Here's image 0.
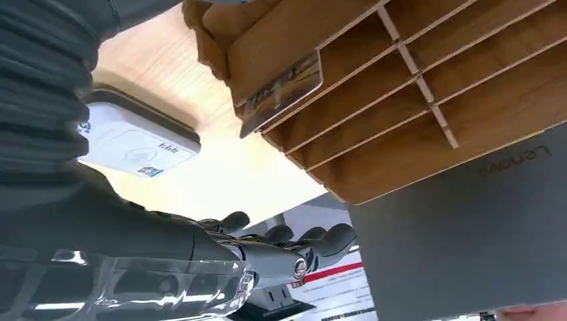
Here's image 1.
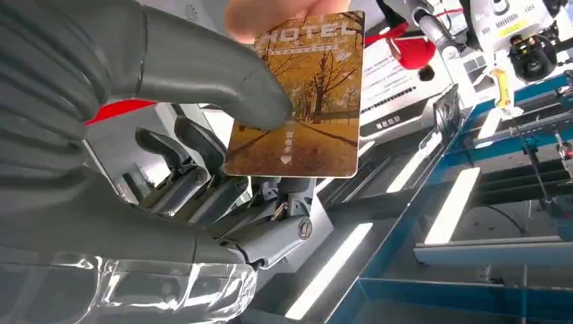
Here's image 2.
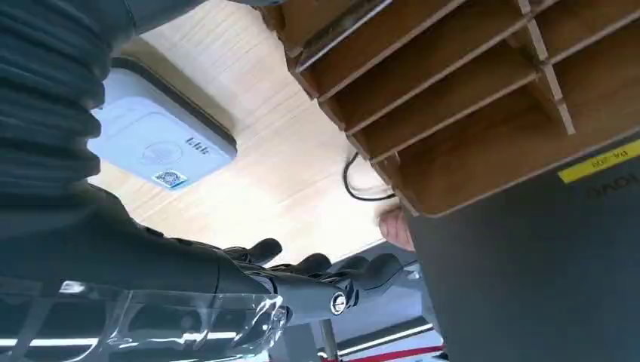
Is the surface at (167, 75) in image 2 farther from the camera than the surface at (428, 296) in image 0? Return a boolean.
False
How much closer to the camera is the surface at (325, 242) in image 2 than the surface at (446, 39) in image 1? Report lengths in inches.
43.1
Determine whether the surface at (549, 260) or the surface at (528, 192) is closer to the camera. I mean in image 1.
surface at (549, 260)
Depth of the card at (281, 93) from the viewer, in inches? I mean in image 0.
6.4
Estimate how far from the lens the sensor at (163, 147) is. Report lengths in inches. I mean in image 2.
10.8
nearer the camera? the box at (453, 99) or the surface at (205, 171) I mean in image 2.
box at (453, 99)
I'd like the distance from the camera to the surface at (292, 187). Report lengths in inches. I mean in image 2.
16.4
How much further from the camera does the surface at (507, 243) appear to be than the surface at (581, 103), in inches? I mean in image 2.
3.8
